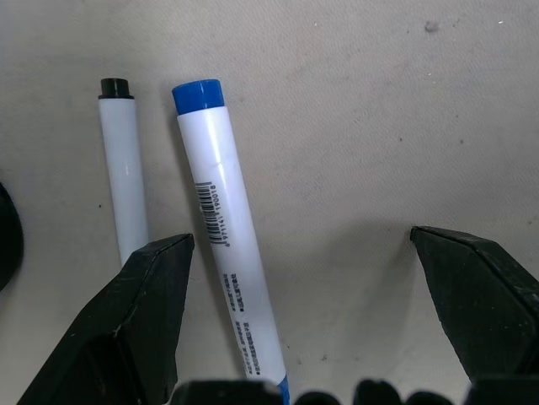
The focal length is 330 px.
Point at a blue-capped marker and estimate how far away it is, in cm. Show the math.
Pixel: (228, 253)
Edge pixels: (212, 250), (256, 239)
Apparent span = √((256 − 212)² + (250 − 239)²) = 45 px
Physical span ≈ 1.4 cm
Depth = focal length × physical span / apparent span = 330 × 1.4 / 45 = 10.3 cm
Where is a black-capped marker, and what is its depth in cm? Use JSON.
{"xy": [120, 181], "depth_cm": 9.1}
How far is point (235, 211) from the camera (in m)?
0.096
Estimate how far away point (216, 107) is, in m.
0.090
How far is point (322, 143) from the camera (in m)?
0.098
